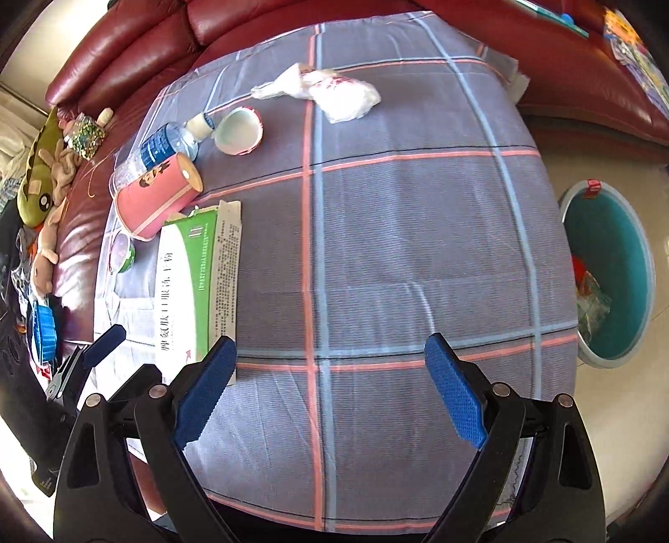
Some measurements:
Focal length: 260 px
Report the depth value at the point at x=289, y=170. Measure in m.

0.220 meters

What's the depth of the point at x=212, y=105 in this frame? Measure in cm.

28.9 centimeters

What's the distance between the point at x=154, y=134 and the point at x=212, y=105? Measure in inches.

4.7 inches

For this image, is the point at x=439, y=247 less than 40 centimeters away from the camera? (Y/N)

Y

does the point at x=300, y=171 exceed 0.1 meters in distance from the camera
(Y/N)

Y

